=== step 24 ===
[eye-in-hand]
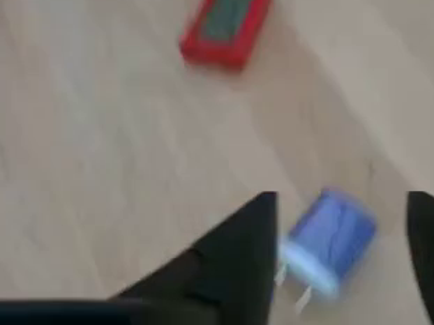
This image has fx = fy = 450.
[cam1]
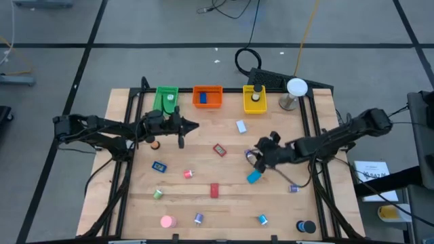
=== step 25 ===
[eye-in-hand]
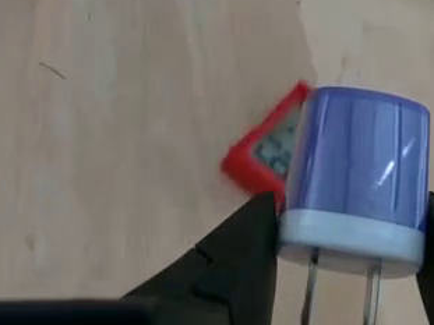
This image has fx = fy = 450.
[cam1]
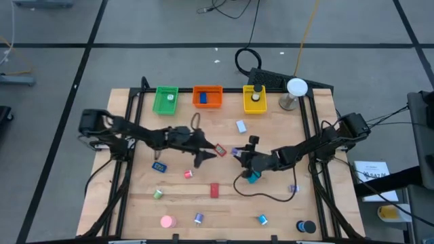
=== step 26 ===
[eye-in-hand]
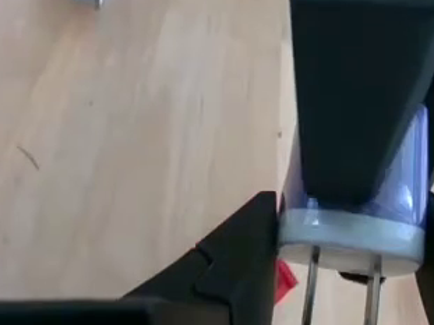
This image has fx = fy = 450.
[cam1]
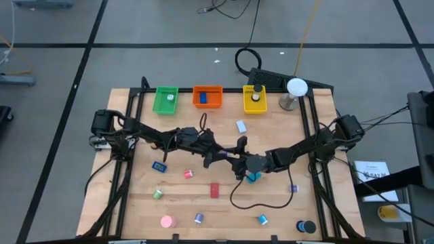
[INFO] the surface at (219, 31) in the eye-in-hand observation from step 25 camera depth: 24.6 cm.
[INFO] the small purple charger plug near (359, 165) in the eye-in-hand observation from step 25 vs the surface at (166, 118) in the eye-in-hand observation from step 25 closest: The small purple charger plug near (359, 165) in the eye-in-hand observation from step 25.
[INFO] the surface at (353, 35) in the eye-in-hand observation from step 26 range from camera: 6.5 cm.
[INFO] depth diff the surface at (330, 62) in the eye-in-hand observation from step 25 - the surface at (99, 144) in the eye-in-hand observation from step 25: 6.8 cm.
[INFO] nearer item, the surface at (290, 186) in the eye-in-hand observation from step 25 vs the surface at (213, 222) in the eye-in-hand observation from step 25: The surface at (290, 186) in the eye-in-hand observation from step 25.
